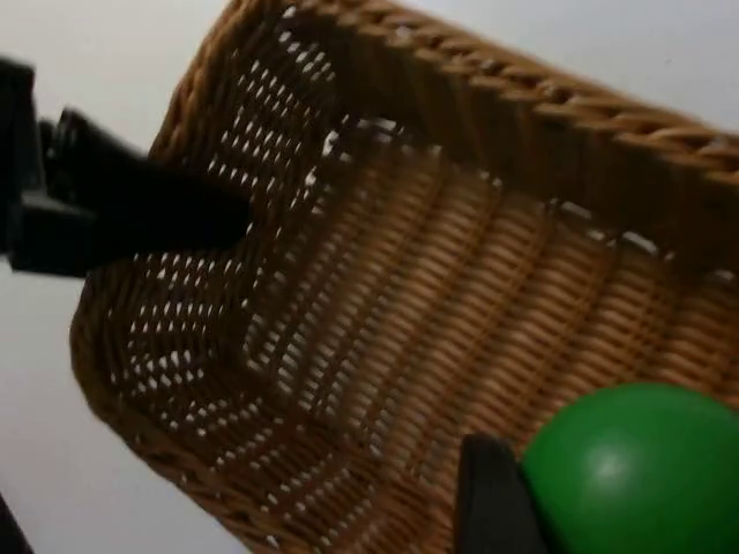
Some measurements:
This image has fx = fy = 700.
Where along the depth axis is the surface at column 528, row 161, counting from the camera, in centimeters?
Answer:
about 28.5 centimeters
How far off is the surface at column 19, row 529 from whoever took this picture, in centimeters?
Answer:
about 45.0 centimeters
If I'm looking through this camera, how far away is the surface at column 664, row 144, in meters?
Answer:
about 0.221 meters
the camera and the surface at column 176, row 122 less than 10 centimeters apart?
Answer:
no
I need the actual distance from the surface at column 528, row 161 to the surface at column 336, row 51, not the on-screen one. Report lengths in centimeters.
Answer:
about 9.1 centimeters
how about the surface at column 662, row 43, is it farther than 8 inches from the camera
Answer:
yes
